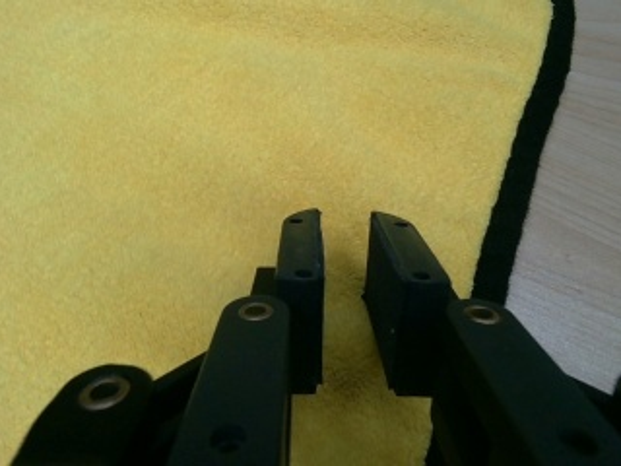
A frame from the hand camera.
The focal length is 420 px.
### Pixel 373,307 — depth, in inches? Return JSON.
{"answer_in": 3.7}

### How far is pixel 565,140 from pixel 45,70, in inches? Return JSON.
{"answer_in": 7.7}

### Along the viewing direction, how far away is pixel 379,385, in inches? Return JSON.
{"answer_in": 3.7}

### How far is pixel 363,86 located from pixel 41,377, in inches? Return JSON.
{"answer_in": 5.3}

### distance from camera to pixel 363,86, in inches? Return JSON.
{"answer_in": 6.1}

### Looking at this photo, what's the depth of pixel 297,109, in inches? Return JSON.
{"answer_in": 5.8}

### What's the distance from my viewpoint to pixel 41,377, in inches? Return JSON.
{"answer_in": 3.8}

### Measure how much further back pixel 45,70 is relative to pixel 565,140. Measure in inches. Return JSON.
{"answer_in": 1.0}

